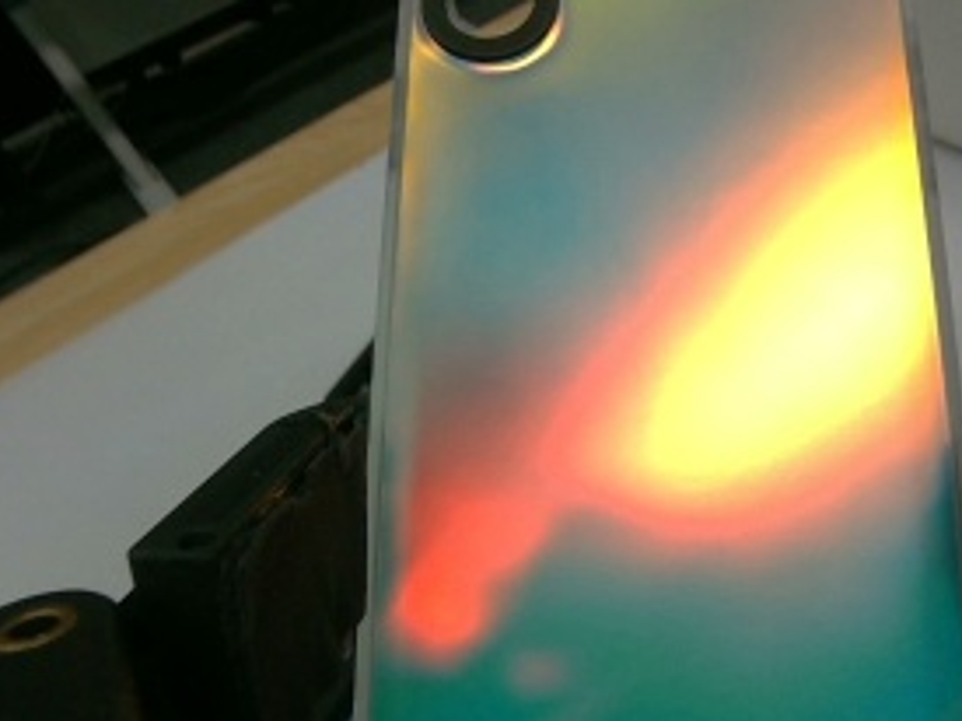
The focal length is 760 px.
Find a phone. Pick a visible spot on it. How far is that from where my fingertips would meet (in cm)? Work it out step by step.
Where the fingertips would meet: pixel (659, 471), depth ≈ 11.4 cm
Phone: pixel (669, 659), depth ≈ 7.9 cm
Ahead = object depth - fingertip depth = 7.9 - 11.4 = -3.5 cm
Right of the fingertips ≈ -0.2 cm
Down from the fingertips ≈ 1.7 cm
Straight-line distance = √(ahead² + right² + down²) = √((-3.5)² + (-0.2)² + 1.7²) = 3.9 cm
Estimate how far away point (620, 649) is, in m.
0.079
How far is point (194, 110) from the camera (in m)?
1.730
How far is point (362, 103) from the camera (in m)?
0.460
